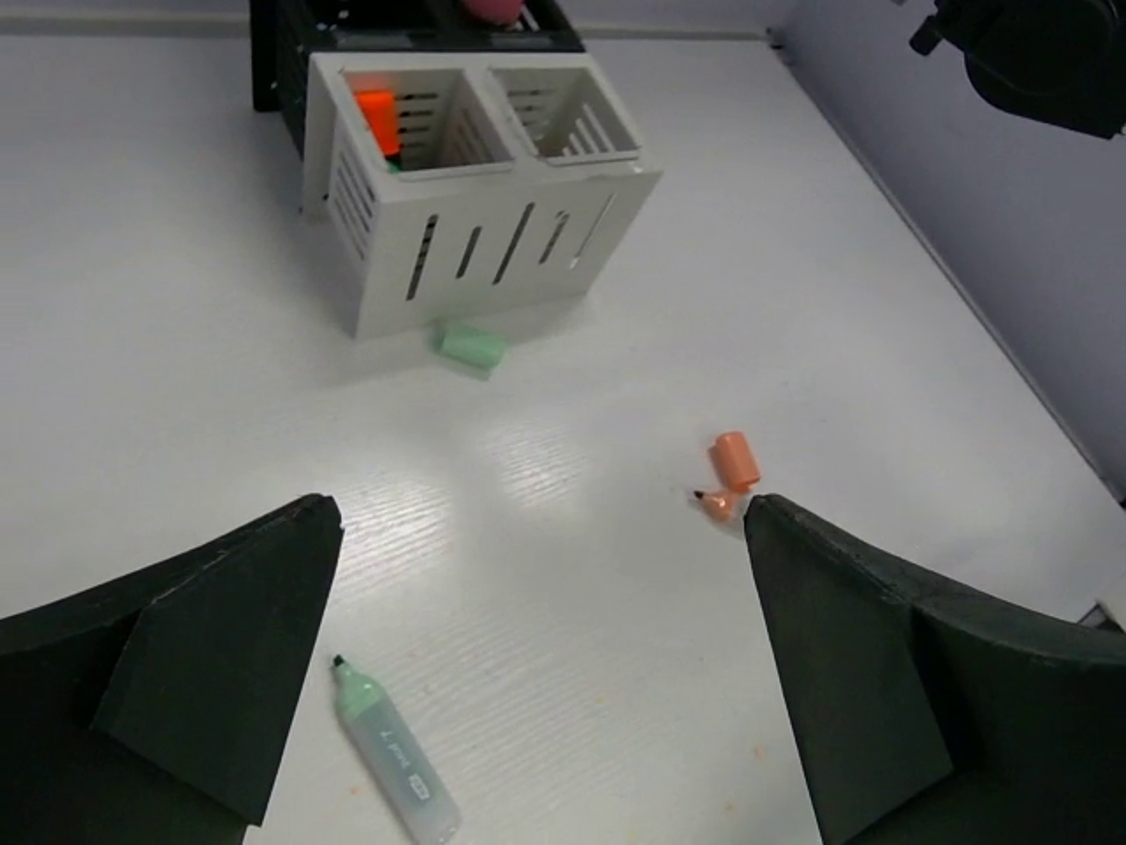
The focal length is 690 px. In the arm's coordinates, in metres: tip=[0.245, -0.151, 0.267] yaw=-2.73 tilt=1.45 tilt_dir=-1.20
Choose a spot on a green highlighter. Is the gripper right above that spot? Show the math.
Green highlighter: pixel (377, 729)
Spot straight below the gripper: (391, 707)
Error right in the image: about -0.006 m
Error up in the image: about -0.011 m
Image right, in the arm's axes = (cos(yaw), sin(yaw)) = (cos(-2.73), sin(-2.73)) = (-0.916, -0.400)
Image up, in the arm's axes = (-sin(yaw), cos(yaw)) = (0.400, -0.916)
Move = error right * image right + error up * image up = -0.006 * (-0.916, -0.400) + (-0.011) * (0.400, -0.916) = (0.001, 0.012) m
Target = tip + move = (0.245, -0.151) + (0.001, 0.012) = (0.246, -0.139) m
Distance to move = sqrt(0.001^2 + 0.012^2) = 0.012 m
Lined up (within 0.02 m)? 0.012 < 0.02, so yes
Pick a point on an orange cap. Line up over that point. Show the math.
Orange cap: pixel (732, 456)
Spot straight below the gripper: (391, 707)
Error right in the image: about 0.217 m
Error up in the image: about 0.181 m
Image right, in the arm's axes = (cos(yaw), sin(yaw)) = (cos(-2.73), sin(-2.73)) = (-0.916, -0.400)
Image up, in the arm's axes = (-sin(yaw), cos(yaw)) = (0.400, -0.916)
Move = error right * image right + error up * image up = 0.217 * (-0.916, -0.400) + 0.181 * (0.400, -0.916) = (-0.126, -0.253) m
Target = tip + move = (0.245, -0.151) + (-0.126, -0.253) = (0.119, -0.404) m
Distance to move = sqrt((-0.126)^2 + (-0.253)^2) = 0.283 m
Already lined up (within 0.02 m)? 0.283 >= 0.02, so no
